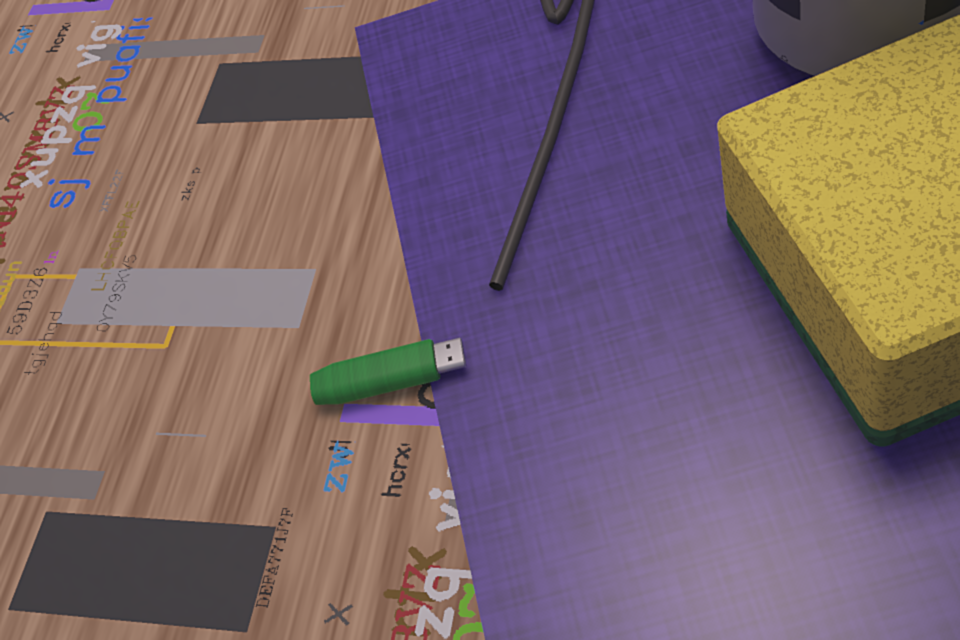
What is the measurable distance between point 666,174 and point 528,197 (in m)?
0.036

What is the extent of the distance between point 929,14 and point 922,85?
0.037 m

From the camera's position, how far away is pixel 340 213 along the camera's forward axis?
0.335 m

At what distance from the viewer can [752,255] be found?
0.949 feet

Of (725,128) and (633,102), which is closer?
(725,128)

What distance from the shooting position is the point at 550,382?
28.8 cm

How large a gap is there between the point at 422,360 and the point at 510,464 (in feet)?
0.111

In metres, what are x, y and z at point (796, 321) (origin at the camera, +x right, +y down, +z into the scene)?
(0.072, 0.000, 0.276)

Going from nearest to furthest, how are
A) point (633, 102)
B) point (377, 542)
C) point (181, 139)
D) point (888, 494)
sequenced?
point (888, 494) → point (377, 542) → point (633, 102) → point (181, 139)

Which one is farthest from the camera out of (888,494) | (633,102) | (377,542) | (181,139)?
(181,139)

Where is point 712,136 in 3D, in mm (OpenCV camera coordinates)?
(61, -48, 319)

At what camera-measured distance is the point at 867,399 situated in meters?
0.248

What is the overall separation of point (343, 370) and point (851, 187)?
12.4 cm

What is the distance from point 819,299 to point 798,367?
0.028 metres

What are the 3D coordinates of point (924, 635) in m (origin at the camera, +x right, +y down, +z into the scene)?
(0.086, 0.061, 0.236)

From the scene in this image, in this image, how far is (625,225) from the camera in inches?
12.16

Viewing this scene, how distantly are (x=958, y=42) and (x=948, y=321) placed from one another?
0.074 m

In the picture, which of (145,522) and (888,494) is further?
(145,522)

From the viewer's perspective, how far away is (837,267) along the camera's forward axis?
0.797 feet

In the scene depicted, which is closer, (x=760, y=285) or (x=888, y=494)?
(x=888, y=494)

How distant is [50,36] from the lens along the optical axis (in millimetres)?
411

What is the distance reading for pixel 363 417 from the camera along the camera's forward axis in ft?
0.969

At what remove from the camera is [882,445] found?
0.848ft
